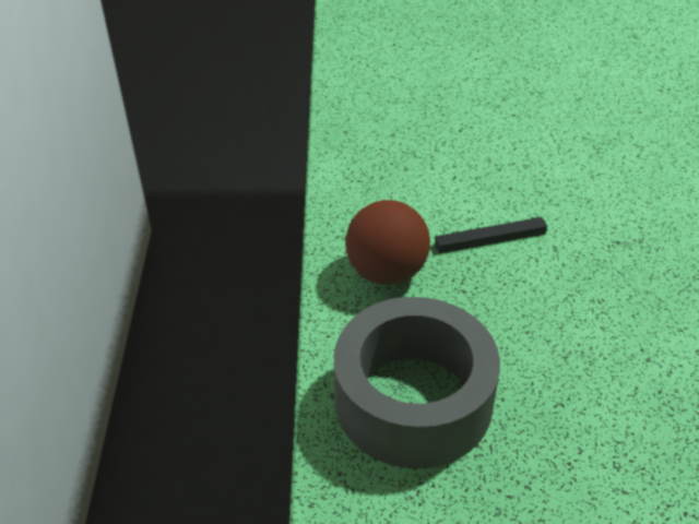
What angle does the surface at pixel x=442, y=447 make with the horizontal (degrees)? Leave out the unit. 90
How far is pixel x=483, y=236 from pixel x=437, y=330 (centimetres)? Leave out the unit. 13.7
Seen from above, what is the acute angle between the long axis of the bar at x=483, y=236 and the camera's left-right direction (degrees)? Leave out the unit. 14
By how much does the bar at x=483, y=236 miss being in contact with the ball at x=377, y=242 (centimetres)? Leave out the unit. 2.1
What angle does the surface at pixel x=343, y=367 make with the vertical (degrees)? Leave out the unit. 90
